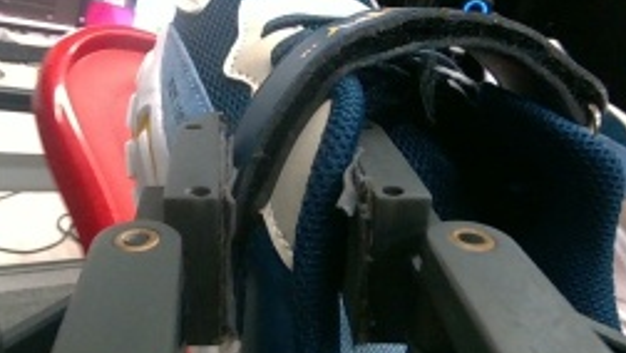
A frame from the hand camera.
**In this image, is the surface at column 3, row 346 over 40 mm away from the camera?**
Yes

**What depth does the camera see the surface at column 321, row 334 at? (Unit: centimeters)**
Maybe 9.1 cm.

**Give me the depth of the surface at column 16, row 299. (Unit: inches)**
That's 62.2 in.

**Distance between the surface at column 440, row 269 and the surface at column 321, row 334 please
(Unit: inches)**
Estimated: 1.1 in.

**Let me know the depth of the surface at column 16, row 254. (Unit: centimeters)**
About 177.2 cm.

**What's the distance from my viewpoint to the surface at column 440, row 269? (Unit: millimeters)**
The surface at column 440, row 269 sits about 74 mm away.

